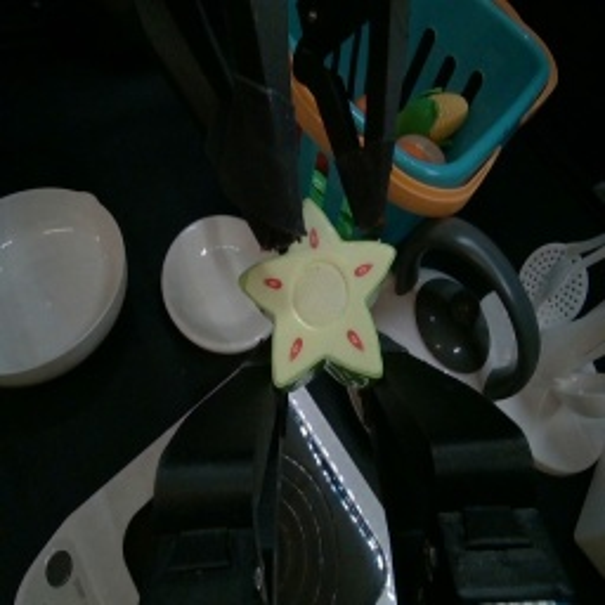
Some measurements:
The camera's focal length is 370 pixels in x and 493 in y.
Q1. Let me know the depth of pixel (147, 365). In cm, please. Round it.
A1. About 26 cm.

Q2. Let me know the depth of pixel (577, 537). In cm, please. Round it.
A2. About 26 cm.

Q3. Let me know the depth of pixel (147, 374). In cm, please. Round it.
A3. About 26 cm.

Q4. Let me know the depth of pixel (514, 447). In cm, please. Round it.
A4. About 7 cm.

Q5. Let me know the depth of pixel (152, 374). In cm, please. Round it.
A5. About 26 cm.

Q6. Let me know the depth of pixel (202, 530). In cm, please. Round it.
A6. About 7 cm.

